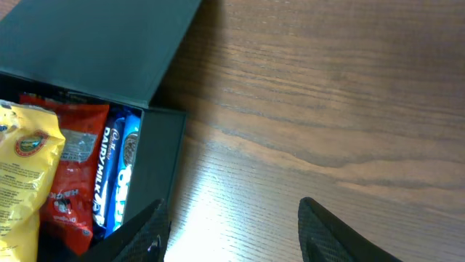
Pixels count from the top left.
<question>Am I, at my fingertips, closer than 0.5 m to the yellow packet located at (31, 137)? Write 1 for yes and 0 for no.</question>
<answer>1</answer>
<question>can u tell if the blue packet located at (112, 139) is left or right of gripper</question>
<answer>left</answer>
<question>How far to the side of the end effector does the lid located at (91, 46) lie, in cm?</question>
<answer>left 13.0 cm</answer>
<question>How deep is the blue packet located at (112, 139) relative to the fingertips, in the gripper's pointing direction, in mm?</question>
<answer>145 mm</answer>
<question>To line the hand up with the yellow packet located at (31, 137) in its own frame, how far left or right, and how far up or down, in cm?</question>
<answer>left 18.0 cm, down 2.3 cm</answer>
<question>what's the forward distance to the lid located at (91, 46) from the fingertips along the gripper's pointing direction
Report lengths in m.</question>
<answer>0.156 m</answer>
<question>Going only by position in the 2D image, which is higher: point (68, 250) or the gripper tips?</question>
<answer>the gripper tips</answer>
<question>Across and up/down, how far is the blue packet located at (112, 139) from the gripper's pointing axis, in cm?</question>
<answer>left 12.3 cm, down 3.9 cm</answer>
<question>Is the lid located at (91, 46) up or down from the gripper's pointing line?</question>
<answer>up</answer>
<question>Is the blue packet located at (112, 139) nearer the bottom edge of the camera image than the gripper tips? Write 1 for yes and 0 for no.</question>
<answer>0</answer>
